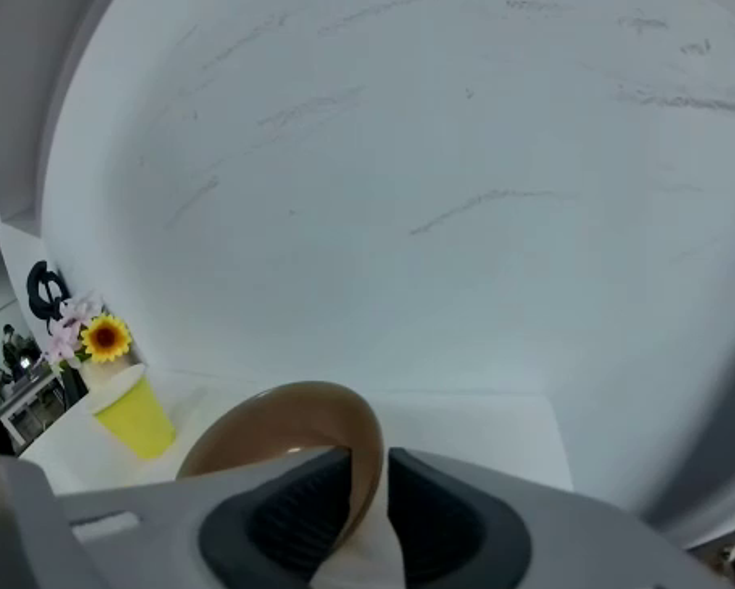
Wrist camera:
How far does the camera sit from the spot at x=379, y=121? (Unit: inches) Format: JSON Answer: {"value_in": 4.7}
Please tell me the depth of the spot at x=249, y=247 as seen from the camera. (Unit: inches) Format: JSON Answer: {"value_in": 7.1}
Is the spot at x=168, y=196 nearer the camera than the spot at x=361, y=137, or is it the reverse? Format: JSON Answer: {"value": "spot at x=361, y=137"}
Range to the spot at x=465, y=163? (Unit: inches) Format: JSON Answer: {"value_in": 4.5}
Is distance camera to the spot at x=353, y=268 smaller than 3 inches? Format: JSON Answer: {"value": false}
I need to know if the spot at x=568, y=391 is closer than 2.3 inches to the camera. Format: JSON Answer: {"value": false}
